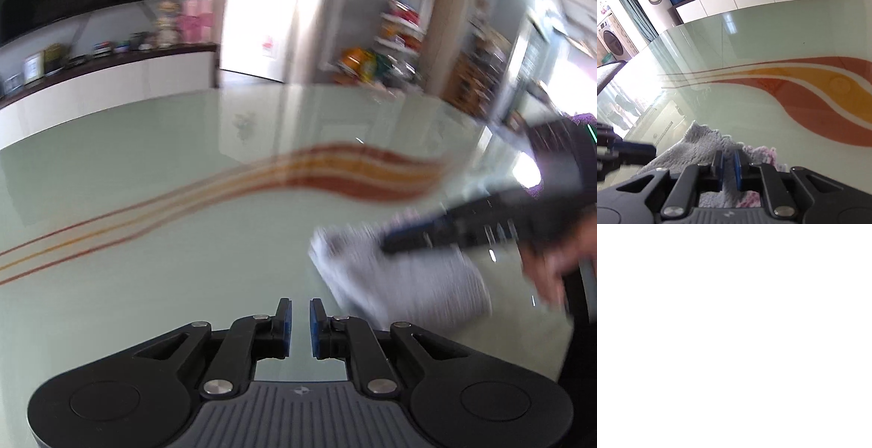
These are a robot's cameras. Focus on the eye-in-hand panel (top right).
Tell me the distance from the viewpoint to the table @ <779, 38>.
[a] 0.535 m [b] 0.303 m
b

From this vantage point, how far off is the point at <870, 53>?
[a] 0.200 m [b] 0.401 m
a

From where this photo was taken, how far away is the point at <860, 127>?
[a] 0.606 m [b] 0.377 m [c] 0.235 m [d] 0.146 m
d

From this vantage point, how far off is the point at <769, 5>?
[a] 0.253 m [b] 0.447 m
b

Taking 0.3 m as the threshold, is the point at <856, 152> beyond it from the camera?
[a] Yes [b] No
b

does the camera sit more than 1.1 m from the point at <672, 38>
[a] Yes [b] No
b

